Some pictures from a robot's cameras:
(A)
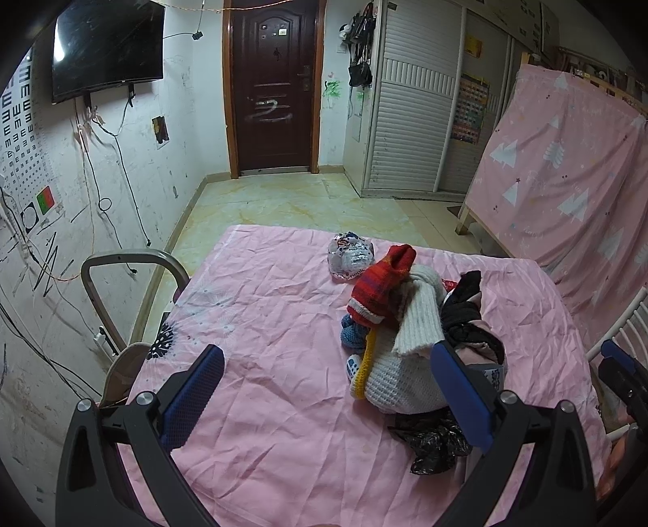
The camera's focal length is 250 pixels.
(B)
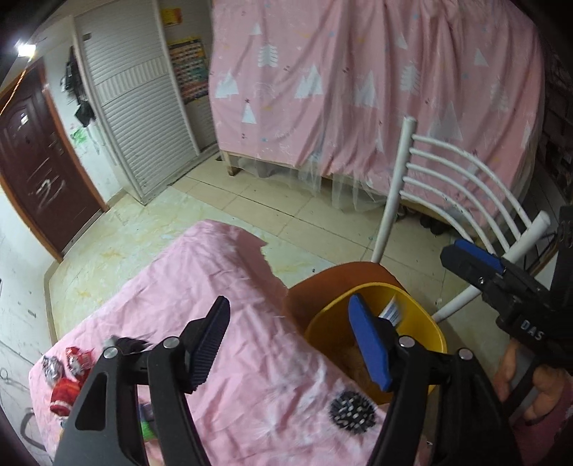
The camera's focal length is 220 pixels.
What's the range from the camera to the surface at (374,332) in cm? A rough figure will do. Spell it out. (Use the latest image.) Eight centimetres
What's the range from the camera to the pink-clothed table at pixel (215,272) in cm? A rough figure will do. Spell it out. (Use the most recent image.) Twenty-six centimetres
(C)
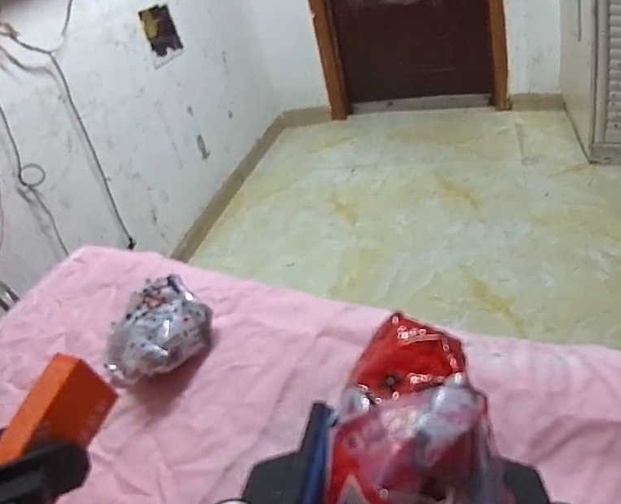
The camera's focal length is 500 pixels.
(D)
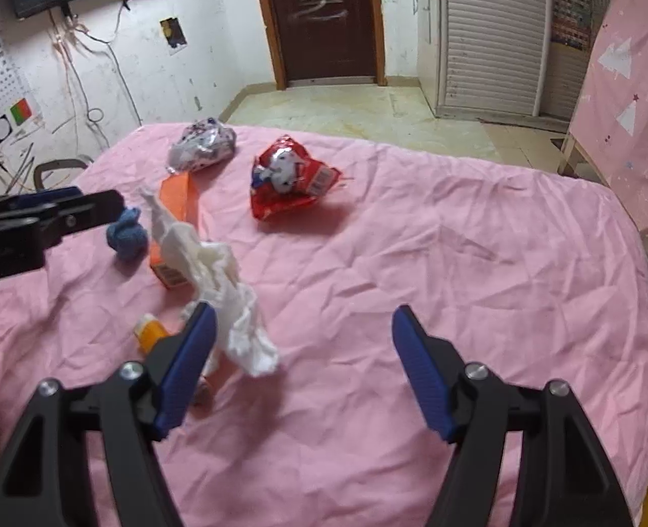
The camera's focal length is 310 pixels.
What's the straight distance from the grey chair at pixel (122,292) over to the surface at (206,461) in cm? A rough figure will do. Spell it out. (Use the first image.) One hundred thirteen centimetres
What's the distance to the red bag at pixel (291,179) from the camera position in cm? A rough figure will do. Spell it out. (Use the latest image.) Twenty centimetres
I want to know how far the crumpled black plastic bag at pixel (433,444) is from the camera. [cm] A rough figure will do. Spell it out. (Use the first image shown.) Fourteen centimetres
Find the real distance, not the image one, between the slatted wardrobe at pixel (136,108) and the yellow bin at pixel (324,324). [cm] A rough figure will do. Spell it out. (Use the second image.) Two hundred one centimetres
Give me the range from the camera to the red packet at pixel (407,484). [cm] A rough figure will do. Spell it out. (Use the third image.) Eight centimetres
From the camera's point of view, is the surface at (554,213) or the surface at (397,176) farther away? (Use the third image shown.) The surface at (397,176)
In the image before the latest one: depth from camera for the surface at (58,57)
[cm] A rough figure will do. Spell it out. One hundred twenty-two centimetres
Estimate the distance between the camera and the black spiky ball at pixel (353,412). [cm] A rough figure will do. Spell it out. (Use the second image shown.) Sixteen centimetres
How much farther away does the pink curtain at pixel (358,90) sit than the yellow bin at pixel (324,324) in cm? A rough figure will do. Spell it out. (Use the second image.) Fifty-five centimetres
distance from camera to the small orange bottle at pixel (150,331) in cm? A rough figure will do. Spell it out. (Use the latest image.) Fourteen centimetres
